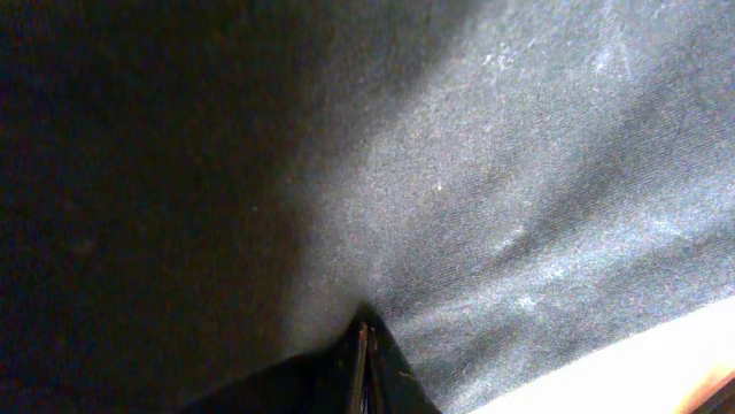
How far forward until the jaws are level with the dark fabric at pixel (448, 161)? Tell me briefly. Looks like 1.9 centimetres.
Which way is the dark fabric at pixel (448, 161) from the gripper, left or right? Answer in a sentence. It's right for the dark fabric at pixel (448, 161).
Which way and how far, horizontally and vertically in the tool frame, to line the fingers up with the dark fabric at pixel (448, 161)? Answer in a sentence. It's 2.1 centimetres to the right and 4.1 centimetres up in the gripper's frame.
